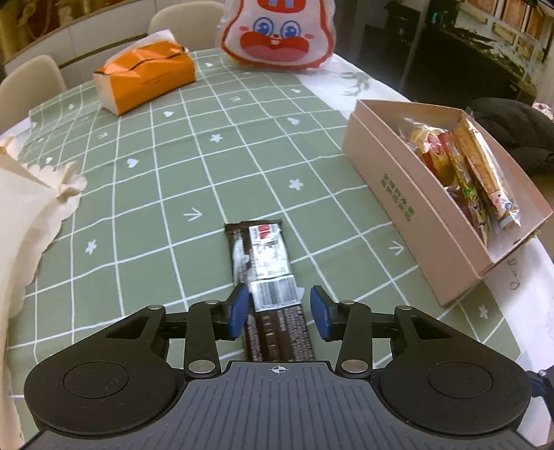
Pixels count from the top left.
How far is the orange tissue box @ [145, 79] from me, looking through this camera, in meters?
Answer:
About 0.31 meters from the camera.
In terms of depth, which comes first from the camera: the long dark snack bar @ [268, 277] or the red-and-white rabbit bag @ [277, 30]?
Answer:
That would be the long dark snack bar.
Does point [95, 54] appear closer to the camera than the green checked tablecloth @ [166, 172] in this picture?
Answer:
No.
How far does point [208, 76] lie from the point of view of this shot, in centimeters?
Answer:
It's 40 centimeters away.
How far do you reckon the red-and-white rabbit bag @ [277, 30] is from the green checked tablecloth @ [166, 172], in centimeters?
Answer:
Around 33 centimeters.
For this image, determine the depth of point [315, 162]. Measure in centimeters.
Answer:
The depth is 27 centimeters.
